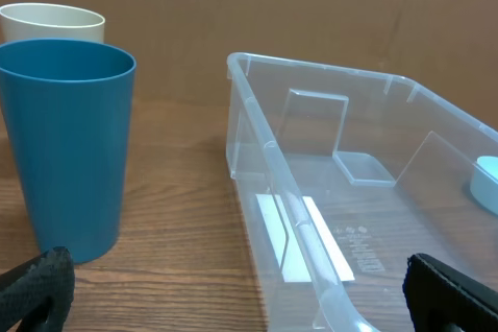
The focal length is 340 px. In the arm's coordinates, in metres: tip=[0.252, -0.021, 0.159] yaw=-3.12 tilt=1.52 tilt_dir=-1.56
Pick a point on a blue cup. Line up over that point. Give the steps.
Blue cup: pixel (77, 169)
Spot straight below the gripper: below the picture
Offset right in the picture ≈ -0.100 m
Offset up in the picture ≈ 0.125 m
Picture right, in the arm's axes = (cos(yaw), sin(yaw)) = (cos(-3.12), sin(-3.12)) = (-1.000, -0.022)
Picture up, in the arm's axes = (-sin(yaw), cos(yaw)) = (0.022, -1.000)
Move = offset right × picture right + offset up × picture up = -0.100 × (-1.000, -0.022) + 0.125 × (0.022, -1.000) = (0.103, -0.123) m
New position = tip + move = (0.252, -0.021) + (0.103, -0.123) = (0.355, -0.144) m
Distance to move = √(0.103² + (-0.123)²) = 0.160 m
Already lined up (within 0.02 m)? 0.160 ≥ 0.02, so no
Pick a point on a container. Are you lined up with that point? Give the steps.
Container: pixel (355, 149)
Spot straight below the gripper: below the picture
Offset right in the picture ≈ 0.200 m
Offset up in the picture ≈ 0.373 m
Picture right, in the arm's axes = (cos(yaw), sin(yaw)) = (cos(-3.12), sin(-3.12)) = (-1.000, -0.022)
Picture up, in the arm's axes = (-sin(yaw), cos(yaw)) = (0.022, -1.000)
Move = offset right × picture right + offset up × picture up = 0.200 × (-1.000, -0.022) + 0.373 × (0.022, -1.000) = (-0.192, -0.377) m
New position = tip + move = (0.252, -0.021) + (-0.192, -0.377) = (0.060, -0.398) m
Distance to move = √((-0.192)² + (-0.377)²) = 0.423 m
Lined up (within 0.02 m)? 0.423 ≥ 0.02, so no
